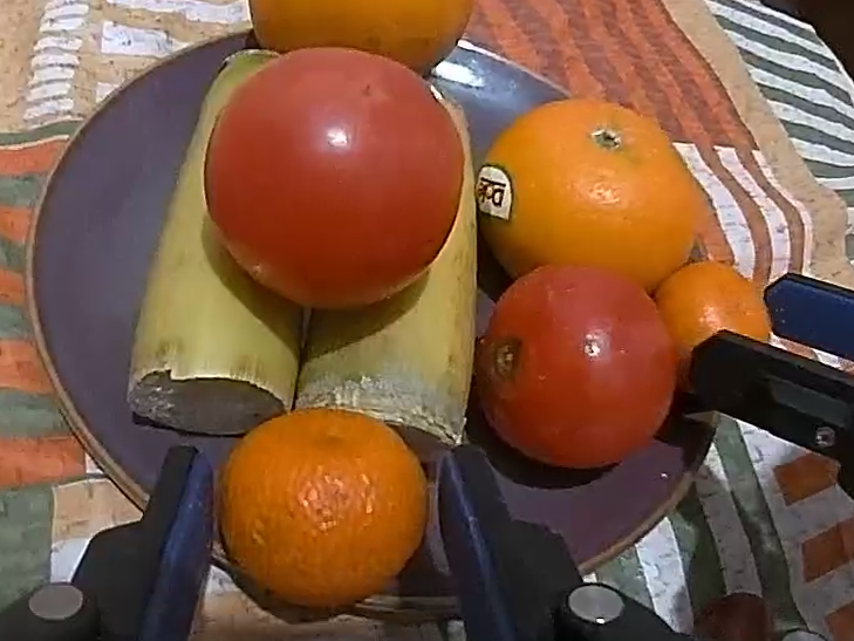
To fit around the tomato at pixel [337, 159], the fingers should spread 46 mm.
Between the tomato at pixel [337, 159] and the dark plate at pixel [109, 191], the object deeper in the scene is the dark plate.
